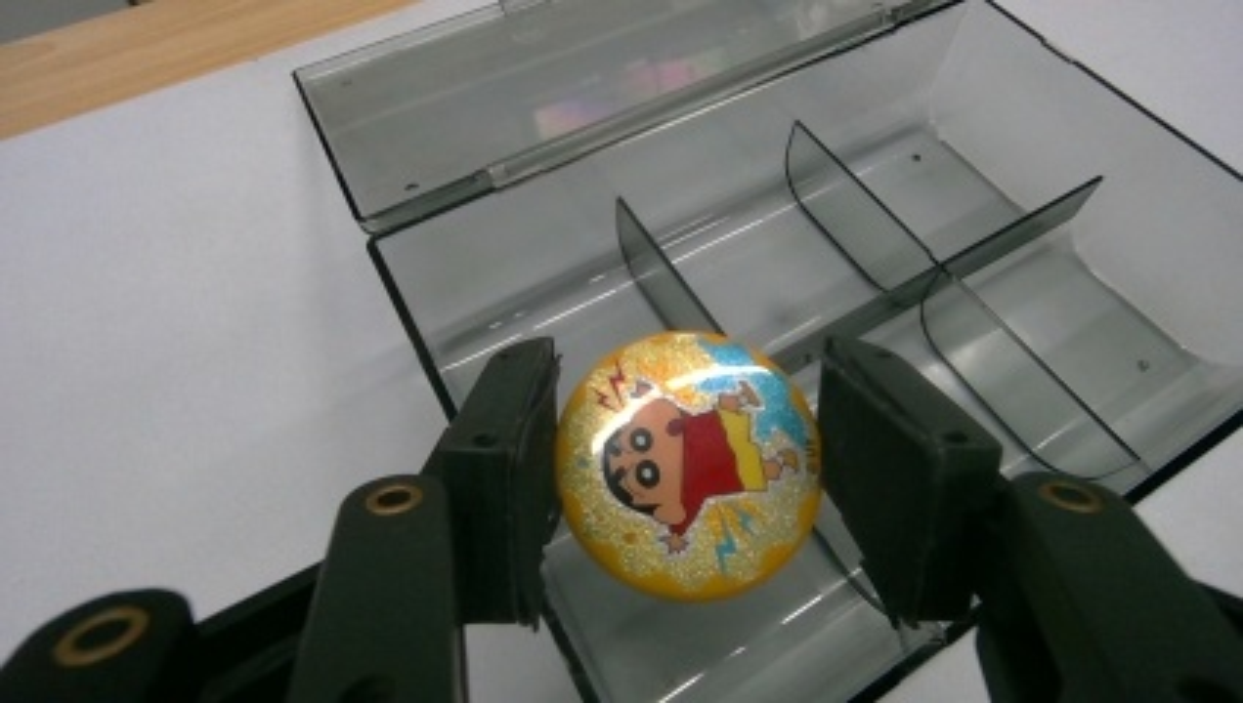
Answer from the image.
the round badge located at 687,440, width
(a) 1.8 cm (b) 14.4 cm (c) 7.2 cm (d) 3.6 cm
(d) 3.6 cm

